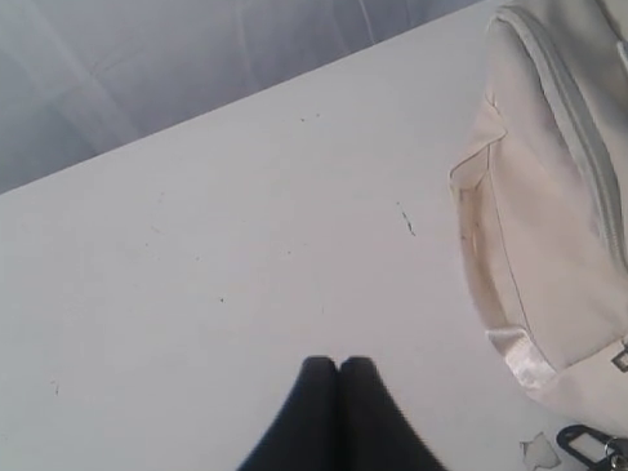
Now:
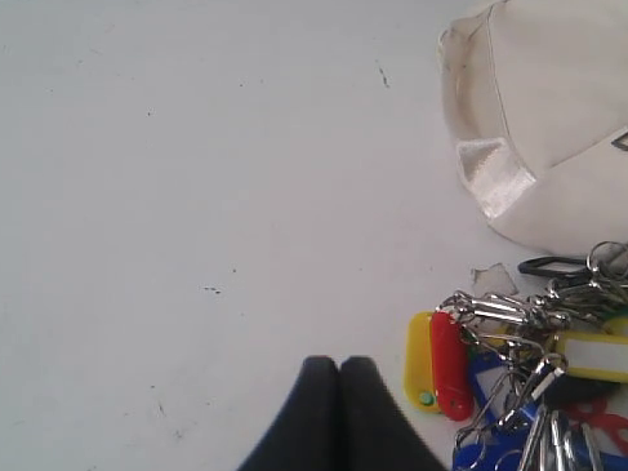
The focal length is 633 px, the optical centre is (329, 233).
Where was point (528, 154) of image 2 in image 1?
[546, 348]
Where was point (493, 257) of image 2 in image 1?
[535, 424]
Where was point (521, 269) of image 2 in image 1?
[559, 442]
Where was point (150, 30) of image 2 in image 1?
[195, 197]
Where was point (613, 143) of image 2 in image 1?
[612, 361]
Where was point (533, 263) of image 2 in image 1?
[568, 434]
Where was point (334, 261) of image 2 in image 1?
hidden
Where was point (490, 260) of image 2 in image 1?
[533, 428]
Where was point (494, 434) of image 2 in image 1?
out of view
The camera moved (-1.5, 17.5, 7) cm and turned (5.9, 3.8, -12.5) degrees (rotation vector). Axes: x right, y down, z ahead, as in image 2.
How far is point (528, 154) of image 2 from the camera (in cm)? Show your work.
In image 1: (546, 348)
Lens distortion: small
With the camera's turn undone = (546, 348) rotated by (-5.9, -3.8, 12.5) degrees = (469, 454)
Parallax in y = 454 - 154 = 300 px
Pixels from centre = 454 - 233 = 221 px
Depth = (focal length * move down - pixels from centre * move ahead) / parallax = (633 * 17.5 - 221 * 7) / 300 = (11077.5 - 1547) / 300 = 9530.5 / 300 = 31.8 cm
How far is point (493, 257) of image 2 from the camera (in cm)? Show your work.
In image 1: (535, 424)
Lens distortion: small
With the camera's turn undone = (535, 424) rotated by (-5.9, -3.8, 12.5) degrees = (443, 530)
Parallax in y = 530 - 257 = 273 px
Pixels from centre = 530 - 233 = 297 px
Depth = (focal length * move down - pixels from centre * move ahead) / parallax = (633 * 17.5 - 297 * 7) / 273 = (11077.5 - 2079) / 273 = 8998.5 / 273 = 33.0 cm
